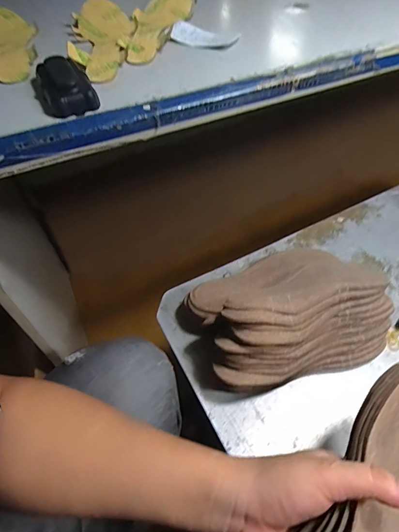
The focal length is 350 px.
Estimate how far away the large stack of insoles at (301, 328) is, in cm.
49.2
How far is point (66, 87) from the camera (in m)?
0.373
